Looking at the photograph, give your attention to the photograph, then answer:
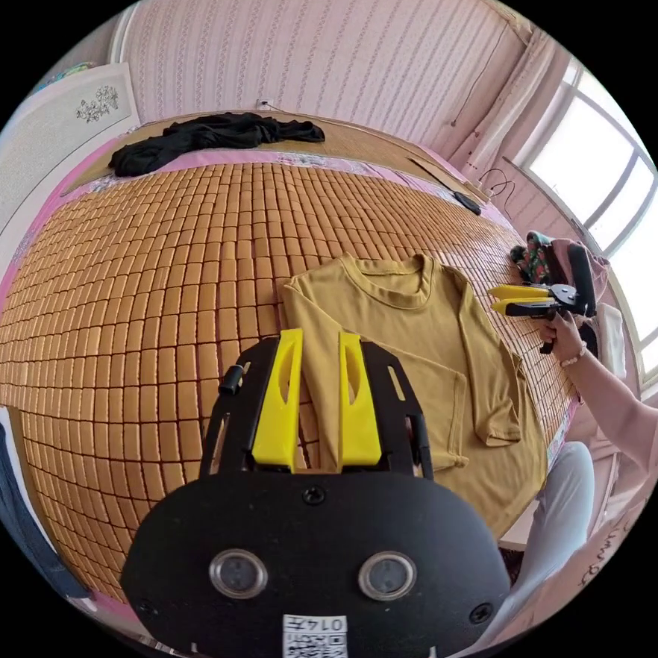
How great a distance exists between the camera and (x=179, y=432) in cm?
18.6

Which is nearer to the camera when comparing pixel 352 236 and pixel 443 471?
pixel 443 471

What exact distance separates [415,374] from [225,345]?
274 millimetres

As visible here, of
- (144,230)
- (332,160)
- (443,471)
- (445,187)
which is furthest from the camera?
(445,187)

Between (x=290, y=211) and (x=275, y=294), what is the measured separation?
0.715 ft

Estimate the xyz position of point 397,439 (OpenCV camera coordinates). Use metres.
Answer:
(0.024, 0.039, 0.066)

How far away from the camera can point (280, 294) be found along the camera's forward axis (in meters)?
0.300

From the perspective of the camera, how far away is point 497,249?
0.690m

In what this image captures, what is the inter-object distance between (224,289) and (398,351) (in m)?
0.275

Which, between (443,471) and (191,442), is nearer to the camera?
(191,442)

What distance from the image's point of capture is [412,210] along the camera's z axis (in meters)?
0.567

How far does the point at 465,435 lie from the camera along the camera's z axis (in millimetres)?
280

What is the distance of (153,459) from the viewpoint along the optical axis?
0.160 meters

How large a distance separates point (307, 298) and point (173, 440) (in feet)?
0.833

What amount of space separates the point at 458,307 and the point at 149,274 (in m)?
0.594

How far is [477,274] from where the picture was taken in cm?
51.3

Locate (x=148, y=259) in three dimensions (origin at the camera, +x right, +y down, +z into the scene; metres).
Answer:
(-0.307, -0.119, 0.269)

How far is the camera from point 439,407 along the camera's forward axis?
289mm

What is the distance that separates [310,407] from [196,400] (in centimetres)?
13.7

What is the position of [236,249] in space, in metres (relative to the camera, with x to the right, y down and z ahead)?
(-0.155, -0.135, 0.321)

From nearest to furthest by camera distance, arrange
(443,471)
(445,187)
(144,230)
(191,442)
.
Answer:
(191,442)
(443,471)
(144,230)
(445,187)

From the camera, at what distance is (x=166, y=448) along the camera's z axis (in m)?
0.172

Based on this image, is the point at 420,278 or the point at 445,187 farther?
the point at 445,187
